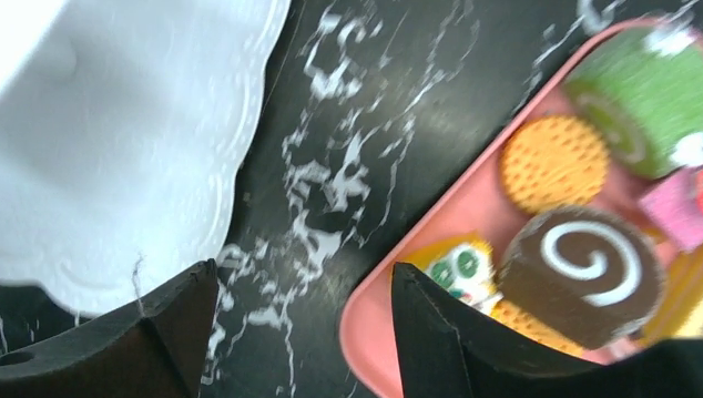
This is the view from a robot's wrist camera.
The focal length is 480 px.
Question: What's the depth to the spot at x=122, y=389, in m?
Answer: roughly 0.074 metres

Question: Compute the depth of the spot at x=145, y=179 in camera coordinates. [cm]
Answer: roughly 25.8 centimetres

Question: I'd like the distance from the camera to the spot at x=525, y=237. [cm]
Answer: roughly 20.6 centimetres

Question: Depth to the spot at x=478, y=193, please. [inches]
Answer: roughly 9.5 inches

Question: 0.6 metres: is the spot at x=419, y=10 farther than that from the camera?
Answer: no

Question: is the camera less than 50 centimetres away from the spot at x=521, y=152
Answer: yes

